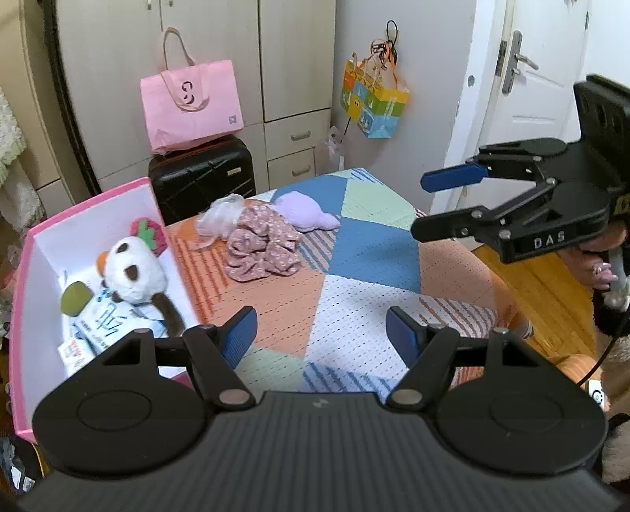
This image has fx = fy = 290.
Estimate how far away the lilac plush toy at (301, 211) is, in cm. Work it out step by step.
True size ≈ 8.2 cm
Edges: (281, 195), (324, 229)
Apparent size = √((324 - 281)² + (229 - 195)²) = 55 px
Depth = focal length · true size / apparent size = 290 · 8.2 / 55 = 43.2 cm
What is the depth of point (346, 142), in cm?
128.8
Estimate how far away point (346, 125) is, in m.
1.25
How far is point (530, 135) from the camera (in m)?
0.93
